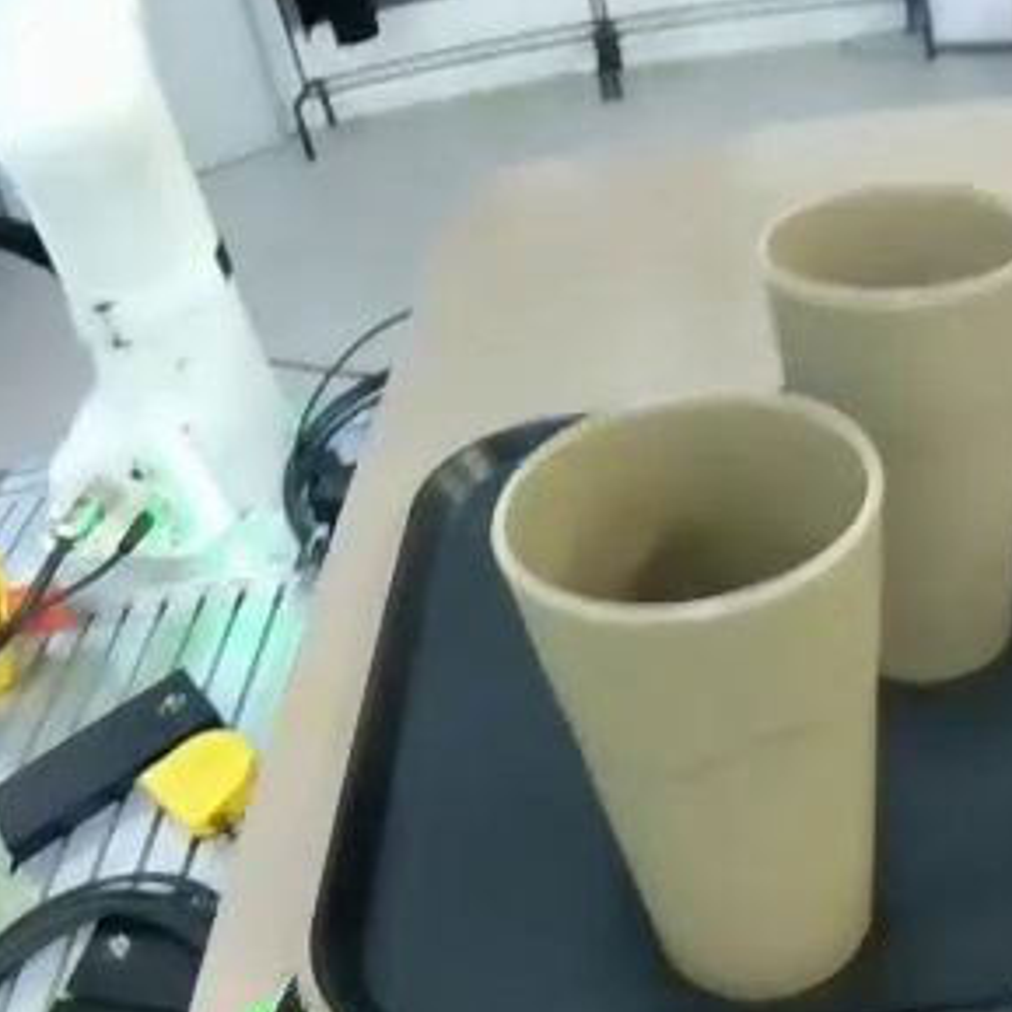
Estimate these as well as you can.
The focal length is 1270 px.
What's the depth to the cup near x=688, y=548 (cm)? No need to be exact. approx. 33 centimetres
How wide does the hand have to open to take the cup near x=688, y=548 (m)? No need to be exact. approx. 0.07 metres
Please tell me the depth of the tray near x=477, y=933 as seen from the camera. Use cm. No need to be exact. approx. 39 centimetres
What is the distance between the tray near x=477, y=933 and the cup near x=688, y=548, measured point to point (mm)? approx. 143 millimetres
